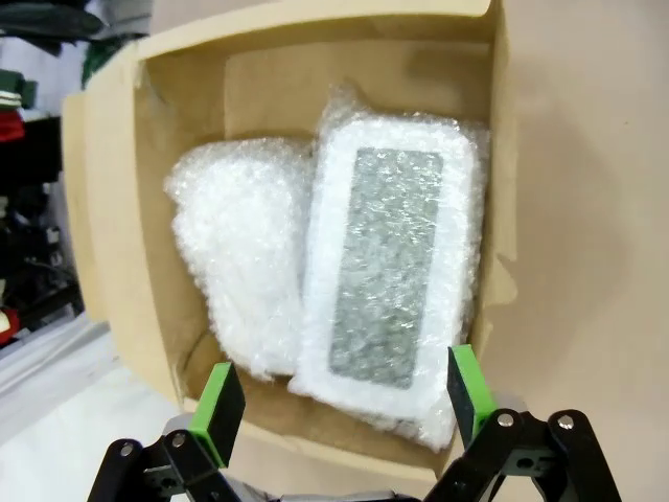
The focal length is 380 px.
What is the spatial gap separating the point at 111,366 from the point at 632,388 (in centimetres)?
152.1

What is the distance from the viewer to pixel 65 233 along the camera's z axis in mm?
1808

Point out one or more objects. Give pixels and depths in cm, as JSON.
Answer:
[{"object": "cardboard box", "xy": [106, 241], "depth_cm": 22.9}]

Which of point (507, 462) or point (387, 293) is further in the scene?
point (387, 293)

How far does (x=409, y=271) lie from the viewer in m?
0.165

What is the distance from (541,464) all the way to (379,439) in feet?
0.450

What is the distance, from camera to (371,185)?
0.163m

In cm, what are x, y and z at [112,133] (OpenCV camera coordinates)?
(-13.7, -7.5, 19.4)

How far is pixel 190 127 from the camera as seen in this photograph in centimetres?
22.1

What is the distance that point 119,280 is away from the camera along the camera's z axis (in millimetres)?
232

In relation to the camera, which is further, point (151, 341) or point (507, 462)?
point (151, 341)

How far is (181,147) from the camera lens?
0.217m

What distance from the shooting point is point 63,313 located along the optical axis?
1.817 meters

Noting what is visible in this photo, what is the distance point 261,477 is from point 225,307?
0.902ft

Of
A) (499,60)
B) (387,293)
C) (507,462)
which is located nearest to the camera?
(507,462)

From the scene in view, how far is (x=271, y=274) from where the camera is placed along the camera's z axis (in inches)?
8.02

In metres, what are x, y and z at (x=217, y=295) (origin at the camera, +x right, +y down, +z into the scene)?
(-0.072, 0.023, 0.220)

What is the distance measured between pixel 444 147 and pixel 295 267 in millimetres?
100
